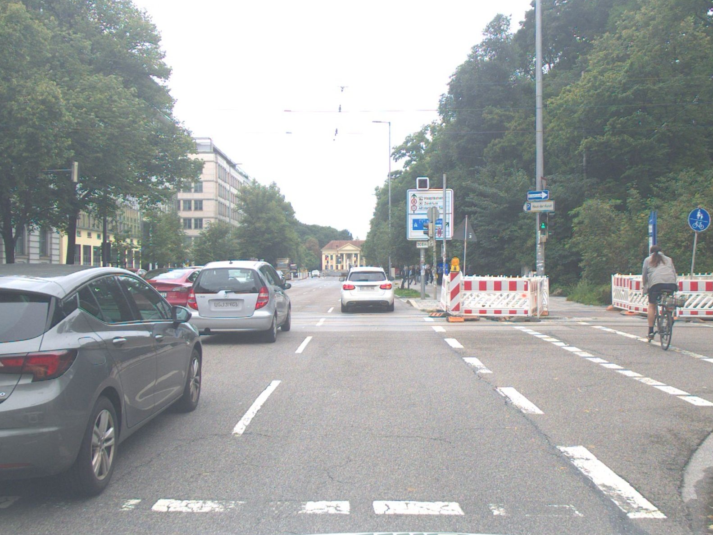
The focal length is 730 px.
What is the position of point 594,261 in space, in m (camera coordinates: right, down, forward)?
(9.26, -0.23, 28.07)

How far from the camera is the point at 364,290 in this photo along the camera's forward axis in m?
23.2

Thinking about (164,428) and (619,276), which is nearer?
(164,428)

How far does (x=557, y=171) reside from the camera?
42.1 metres

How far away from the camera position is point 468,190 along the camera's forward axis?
44210 millimetres

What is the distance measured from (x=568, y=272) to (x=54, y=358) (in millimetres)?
36014

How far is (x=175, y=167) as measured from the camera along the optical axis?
42.3 m

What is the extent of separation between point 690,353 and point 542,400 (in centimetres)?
574

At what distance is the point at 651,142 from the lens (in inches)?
1283

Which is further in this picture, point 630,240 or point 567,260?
point 567,260

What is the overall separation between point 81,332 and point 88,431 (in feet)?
1.94

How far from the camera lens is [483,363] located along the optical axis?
37.9 ft

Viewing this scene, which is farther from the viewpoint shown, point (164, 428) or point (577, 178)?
point (577, 178)

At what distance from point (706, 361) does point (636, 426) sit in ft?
18.1

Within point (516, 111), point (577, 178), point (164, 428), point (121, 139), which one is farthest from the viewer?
point (516, 111)

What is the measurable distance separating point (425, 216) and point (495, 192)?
5699 millimetres

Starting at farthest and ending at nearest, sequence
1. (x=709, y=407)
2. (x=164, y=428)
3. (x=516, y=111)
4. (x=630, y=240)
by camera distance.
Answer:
(x=516, y=111), (x=630, y=240), (x=709, y=407), (x=164, y=428)

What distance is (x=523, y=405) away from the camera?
805cm

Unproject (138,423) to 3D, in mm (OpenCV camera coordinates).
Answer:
(-1653, 1128, 5562)

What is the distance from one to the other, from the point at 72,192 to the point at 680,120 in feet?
103

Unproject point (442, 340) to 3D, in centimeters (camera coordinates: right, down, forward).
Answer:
(177, 143, 1493)

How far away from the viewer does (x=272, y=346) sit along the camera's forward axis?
14.0 metres

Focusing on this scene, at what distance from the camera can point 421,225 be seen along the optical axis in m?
36.6
